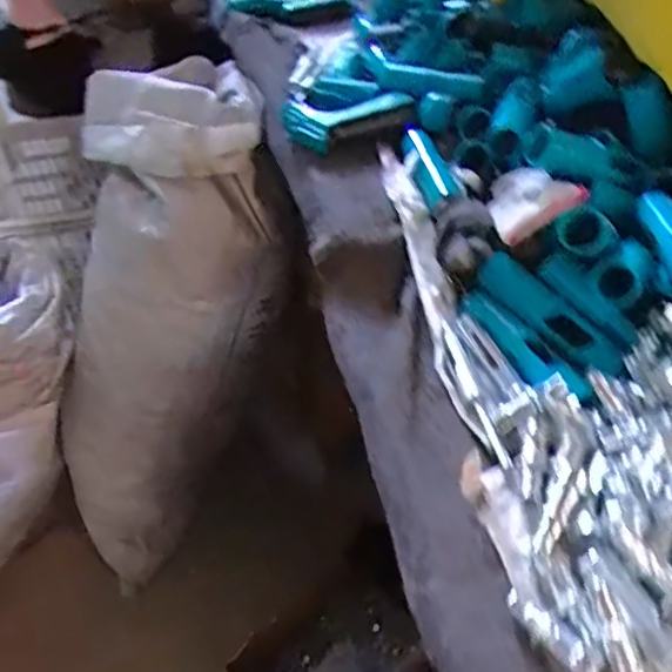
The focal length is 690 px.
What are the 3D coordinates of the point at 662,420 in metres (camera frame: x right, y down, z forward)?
(0.202, 0.052, 0.428)

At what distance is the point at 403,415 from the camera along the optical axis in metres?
0.491

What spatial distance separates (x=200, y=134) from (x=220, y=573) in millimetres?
590

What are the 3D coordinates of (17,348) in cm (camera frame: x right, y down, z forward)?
(-40.7, 1.6, 88.1)

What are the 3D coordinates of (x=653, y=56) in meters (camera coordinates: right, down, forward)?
(0.242, -0.213, 0.527)

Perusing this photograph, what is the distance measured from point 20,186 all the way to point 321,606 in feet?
3.760

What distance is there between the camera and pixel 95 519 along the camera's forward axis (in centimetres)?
99.0

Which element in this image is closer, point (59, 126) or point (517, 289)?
point (517, 289)

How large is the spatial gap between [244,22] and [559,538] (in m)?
1.080

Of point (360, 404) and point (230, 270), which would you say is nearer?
point (360, 404)

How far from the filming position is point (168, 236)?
2.410ft

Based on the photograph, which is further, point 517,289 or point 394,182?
point 394,182

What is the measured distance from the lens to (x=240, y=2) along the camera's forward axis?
4.015 feet

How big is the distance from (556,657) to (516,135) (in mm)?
419

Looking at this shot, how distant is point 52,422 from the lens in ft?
3.055

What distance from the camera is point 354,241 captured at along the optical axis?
58.1cm

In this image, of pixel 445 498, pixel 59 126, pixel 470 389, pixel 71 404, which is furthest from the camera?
pixel 59 126

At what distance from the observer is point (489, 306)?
507 millimetres

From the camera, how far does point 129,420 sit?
0.880m

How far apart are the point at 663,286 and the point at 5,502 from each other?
83.2 centimetres

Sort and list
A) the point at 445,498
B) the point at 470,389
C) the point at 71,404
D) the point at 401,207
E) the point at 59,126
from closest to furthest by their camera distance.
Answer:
the point at 445,498
the point at 470,389
the point at 401,207
the point at 71,404
the point at 59,126

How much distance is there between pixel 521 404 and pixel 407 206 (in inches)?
8.74

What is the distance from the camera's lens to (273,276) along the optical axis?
0.813 metres
